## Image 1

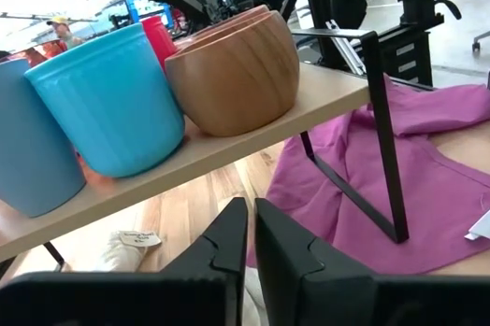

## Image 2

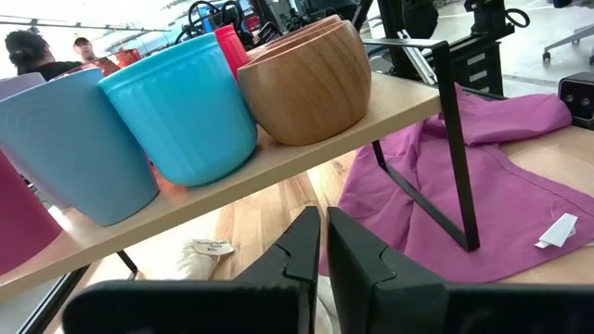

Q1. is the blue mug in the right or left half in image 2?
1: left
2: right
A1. 1

